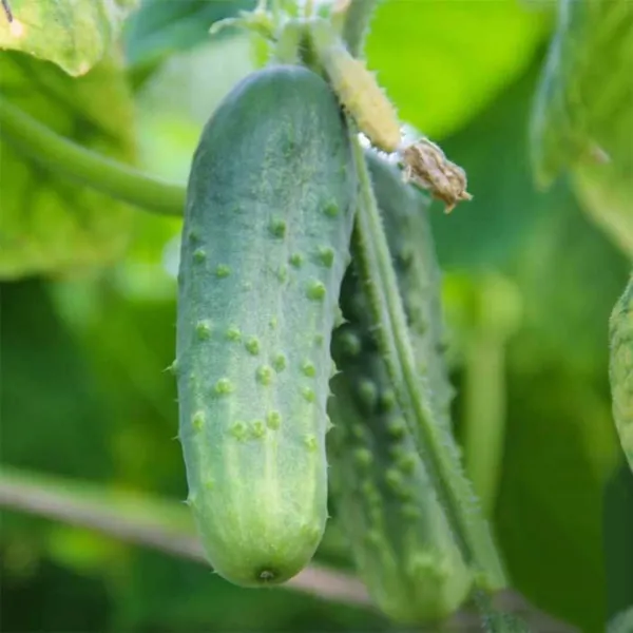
The distance from the camera to the dried flower remnant at <435, 173> comes out to 36.7 cm.
In camera coordinates, the small young cucumber at <261, 319> has a depth of 35.4 cm.
The camera sees the cucumber stem at <417, 390> at a depth of 38.0 cm.
Comparing pixel <252, 179> and pixel <630, 191>, the more distant object is pixel <630, 191>.
From the lens, pixel <418, 483> is about 42.0 cm away.
The z-distance from the camera to pixel <284, 74> is 38.5 cm.
